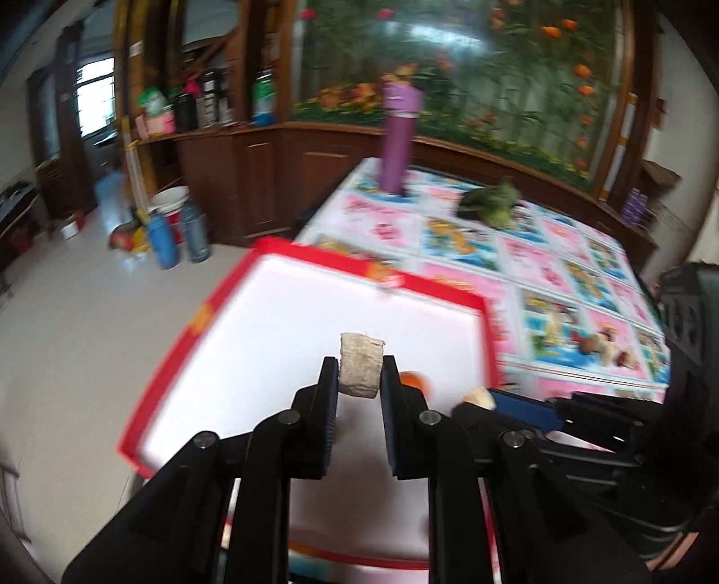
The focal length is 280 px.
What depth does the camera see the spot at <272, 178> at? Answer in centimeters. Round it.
approximately 133 cm
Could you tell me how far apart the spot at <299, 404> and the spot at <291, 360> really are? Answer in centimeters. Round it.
approximately 13 cm
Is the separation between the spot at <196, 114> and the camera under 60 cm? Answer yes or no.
no
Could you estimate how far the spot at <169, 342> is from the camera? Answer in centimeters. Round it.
approximately 100 cm
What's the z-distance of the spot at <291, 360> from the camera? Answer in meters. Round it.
approximately 0.21 m
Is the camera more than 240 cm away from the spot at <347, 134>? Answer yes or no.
no
